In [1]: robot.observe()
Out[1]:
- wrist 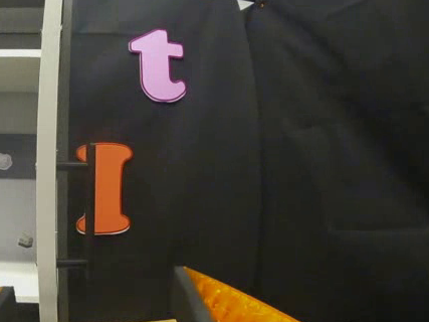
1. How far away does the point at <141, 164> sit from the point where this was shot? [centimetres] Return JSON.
{"value_cm": 67.8}
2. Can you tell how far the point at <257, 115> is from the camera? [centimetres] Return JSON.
{"value_cm": 79.4}
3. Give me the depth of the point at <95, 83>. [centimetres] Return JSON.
{"value_cm": 64.8}
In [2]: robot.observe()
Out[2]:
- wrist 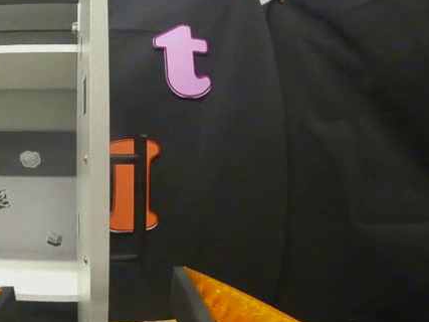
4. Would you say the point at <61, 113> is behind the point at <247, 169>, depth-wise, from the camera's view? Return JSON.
{"value": false}
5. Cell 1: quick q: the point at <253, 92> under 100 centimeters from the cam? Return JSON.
{"value": true}
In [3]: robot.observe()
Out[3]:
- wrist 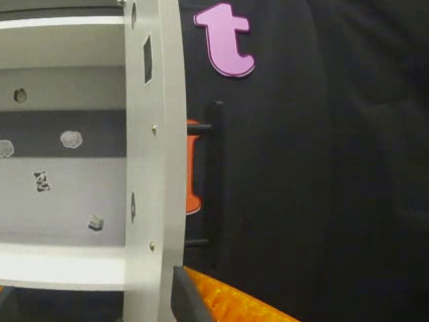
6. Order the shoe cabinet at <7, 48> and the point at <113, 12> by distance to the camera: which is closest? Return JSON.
{"value": "shoe cabinet at <7, 48>"}
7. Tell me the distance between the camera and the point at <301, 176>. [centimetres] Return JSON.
{"value_cm": 71.4}
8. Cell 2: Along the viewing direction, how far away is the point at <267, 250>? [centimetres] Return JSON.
{"value_cm": 74.6}
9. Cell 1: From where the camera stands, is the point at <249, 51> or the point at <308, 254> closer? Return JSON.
{"value": "point at <308, 254>"}
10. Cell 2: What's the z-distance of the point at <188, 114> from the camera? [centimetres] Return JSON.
{"value_cm": 70.8}
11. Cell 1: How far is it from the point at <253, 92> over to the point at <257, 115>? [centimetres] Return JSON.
{"value_cm": 6.5}
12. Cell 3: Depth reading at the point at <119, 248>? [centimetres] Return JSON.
{"value_cm": 45.3}
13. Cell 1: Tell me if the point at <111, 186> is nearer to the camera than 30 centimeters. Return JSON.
{"value": false}
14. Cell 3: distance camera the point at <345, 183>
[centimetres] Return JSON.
{"value_cm": 70.0}
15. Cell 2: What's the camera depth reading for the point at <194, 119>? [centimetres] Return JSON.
{"value_cm": 71.2}
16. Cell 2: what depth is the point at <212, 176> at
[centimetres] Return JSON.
{"value_cm": 71.1}
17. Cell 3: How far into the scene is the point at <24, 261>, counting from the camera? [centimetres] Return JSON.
{"value_cm": 31.9}
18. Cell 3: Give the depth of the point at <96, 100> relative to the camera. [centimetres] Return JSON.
{"value_cm": 46.8}
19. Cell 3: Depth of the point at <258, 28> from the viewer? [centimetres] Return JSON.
{"value_cm": 70.6}
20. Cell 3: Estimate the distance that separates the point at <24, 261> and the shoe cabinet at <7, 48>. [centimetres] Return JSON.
{"value_cm": 31.4}
